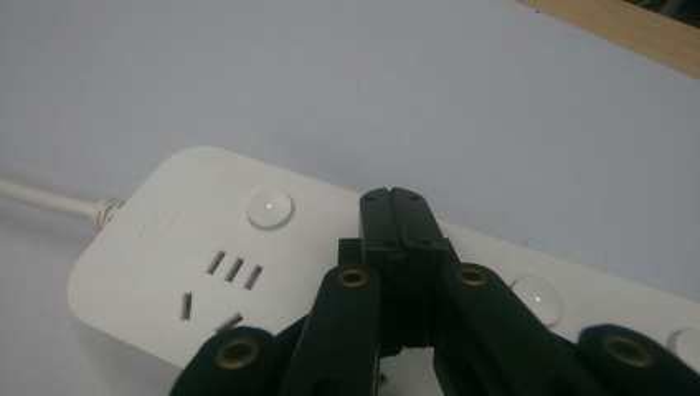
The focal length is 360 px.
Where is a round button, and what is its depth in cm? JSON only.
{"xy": [271, 207], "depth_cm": 11.3}
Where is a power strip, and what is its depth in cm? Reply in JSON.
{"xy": [210, 258], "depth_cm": 10.5}
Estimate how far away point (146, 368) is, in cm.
11.8
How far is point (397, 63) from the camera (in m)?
0.20
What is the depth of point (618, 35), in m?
0.24
